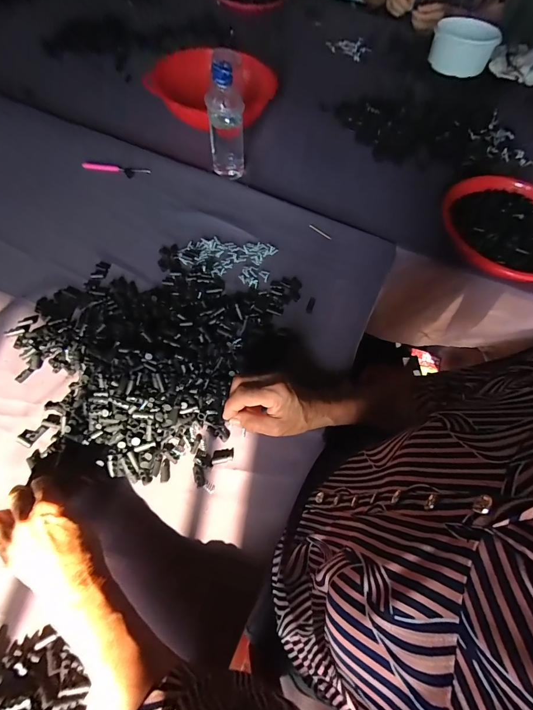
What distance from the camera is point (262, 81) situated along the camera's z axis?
75.4 cm

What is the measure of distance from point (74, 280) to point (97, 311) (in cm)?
7.4

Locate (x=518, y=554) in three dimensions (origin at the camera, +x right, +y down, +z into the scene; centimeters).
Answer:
(11.9, 9.4, 15.3)

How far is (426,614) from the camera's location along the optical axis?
0.564 feet

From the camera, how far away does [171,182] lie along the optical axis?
0.615m

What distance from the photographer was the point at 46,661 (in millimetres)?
307

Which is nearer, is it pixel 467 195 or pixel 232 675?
pixel 232 675

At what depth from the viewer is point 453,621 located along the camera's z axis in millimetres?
160

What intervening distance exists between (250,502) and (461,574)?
0.842 feet

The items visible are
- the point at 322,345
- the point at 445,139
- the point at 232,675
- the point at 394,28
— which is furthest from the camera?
the point at 394,28

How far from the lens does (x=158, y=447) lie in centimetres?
39.7

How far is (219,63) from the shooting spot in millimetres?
512

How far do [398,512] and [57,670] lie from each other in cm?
34.0

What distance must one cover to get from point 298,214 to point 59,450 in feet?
1.687

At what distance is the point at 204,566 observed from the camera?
35.4 centimetres

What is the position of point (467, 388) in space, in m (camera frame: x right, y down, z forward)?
(0.230, 0.039, 0.377)

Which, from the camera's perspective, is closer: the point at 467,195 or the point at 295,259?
the point at 295,259

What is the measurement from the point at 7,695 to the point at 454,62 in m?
1.388

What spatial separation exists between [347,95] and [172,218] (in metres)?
0.705

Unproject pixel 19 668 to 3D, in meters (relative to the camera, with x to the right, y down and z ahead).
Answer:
(-0.222, 0.283, 0.303)

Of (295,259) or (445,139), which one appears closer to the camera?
(295,259)

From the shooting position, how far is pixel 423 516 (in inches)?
8.45

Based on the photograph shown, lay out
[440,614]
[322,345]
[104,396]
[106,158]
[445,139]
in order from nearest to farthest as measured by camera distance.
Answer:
[440,614]
[104,396]
[322,345]
[106,158]
[445,139]
